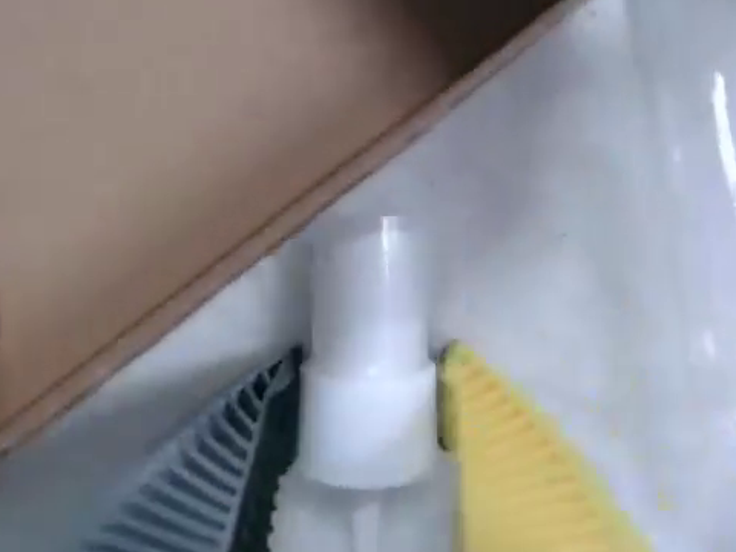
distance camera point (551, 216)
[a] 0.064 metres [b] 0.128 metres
[b] 0.128 metres
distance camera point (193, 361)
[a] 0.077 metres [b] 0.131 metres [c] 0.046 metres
[b] 0.131 metres
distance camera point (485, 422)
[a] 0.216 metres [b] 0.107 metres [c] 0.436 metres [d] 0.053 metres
[b] 0.107 metres
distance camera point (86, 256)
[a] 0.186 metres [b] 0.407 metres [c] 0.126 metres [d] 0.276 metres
[c] 0.126 metres
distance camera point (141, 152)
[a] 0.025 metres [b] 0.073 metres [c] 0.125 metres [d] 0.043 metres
[c] 0.125 metres
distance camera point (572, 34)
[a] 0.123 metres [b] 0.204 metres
[a] 0.123 metres
